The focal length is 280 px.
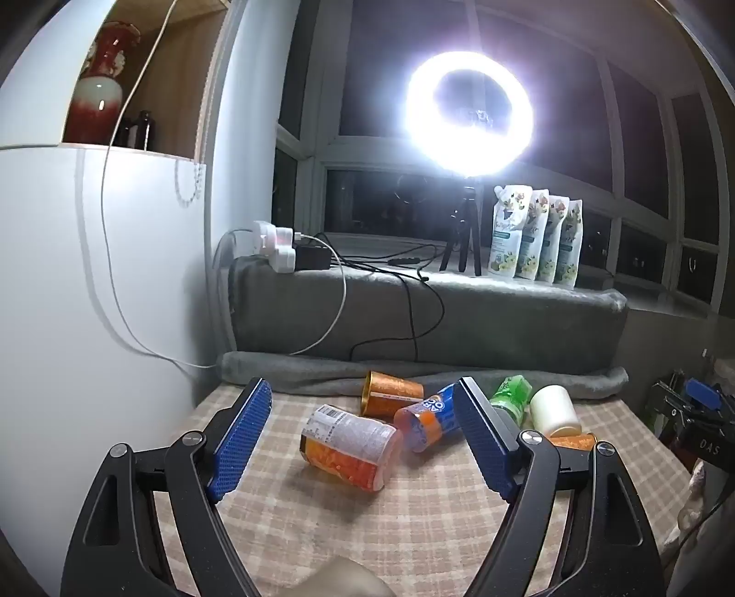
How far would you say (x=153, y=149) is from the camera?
1.243ft

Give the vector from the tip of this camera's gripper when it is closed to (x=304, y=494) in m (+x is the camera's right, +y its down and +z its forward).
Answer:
(-0.065, 0.177, 0.130)

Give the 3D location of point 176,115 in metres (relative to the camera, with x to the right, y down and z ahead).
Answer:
(-0.359, -0.367, 0.361)

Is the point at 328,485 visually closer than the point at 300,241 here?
Yes

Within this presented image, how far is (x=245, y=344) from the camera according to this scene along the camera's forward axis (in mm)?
499

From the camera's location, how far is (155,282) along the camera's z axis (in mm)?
334

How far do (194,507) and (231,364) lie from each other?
0.440 metres

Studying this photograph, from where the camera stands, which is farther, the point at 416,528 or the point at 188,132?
the point at 188,132

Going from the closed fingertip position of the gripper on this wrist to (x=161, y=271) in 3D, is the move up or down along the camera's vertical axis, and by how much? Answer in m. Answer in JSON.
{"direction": "up", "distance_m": 0.086}

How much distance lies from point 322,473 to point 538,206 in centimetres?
69.3

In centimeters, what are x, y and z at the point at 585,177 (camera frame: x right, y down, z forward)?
(114.8, -65.6, 100.3)

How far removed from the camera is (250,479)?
0.268 meters

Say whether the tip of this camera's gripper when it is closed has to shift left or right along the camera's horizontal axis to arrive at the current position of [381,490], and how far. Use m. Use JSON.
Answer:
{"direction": "right", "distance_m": 0.023}

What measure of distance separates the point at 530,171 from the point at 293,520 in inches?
56.17

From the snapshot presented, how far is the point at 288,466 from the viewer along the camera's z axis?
29.9 centimetres

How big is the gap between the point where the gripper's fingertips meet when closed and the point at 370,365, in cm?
34.4

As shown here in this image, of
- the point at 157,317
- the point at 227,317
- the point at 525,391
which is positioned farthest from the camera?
the point at 227,317

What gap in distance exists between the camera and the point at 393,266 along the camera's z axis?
513 millimetres

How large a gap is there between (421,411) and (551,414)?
197 mm

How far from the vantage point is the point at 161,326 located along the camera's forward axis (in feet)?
1.161

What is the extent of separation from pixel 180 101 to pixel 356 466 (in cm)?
66.4

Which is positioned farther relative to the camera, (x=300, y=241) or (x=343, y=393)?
(x=300, y=241)

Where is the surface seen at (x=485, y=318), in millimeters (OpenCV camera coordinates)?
(209, 22, 449)

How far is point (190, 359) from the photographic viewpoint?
1.430 ft

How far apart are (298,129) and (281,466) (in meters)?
1.184

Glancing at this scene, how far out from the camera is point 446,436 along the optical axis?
1.218ft

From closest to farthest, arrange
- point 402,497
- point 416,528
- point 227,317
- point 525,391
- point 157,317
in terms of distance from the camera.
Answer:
point 416,528 < point 402,497 < point 157,317 < point 525,391 < point 227,317
